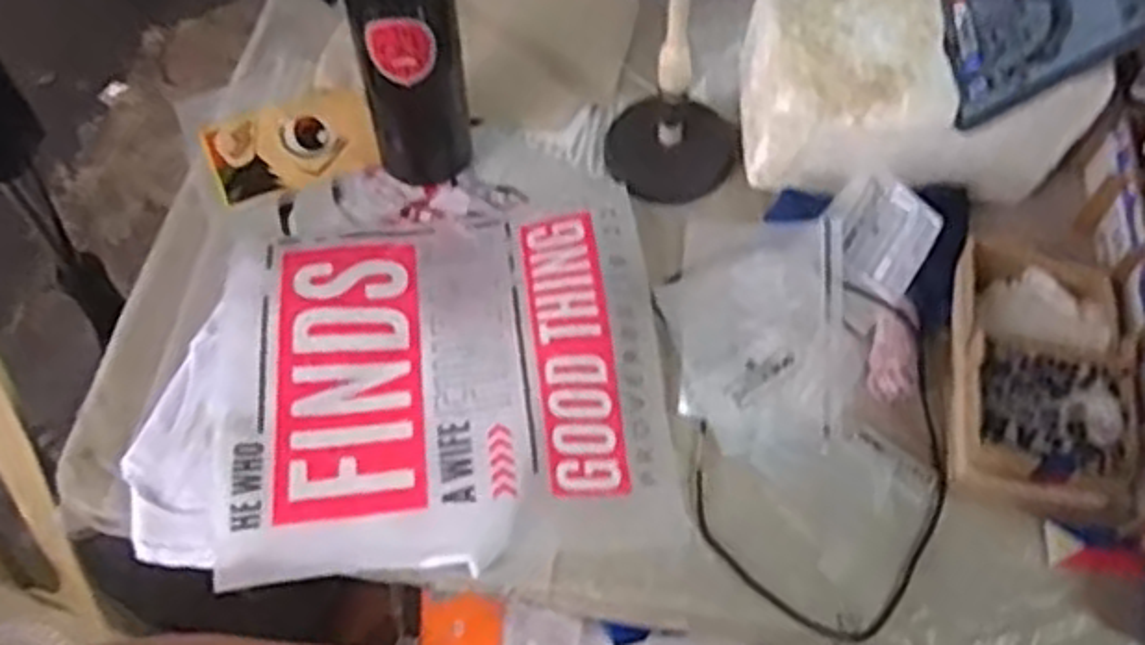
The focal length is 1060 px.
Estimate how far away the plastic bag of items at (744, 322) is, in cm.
79.3
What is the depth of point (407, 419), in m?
0.751
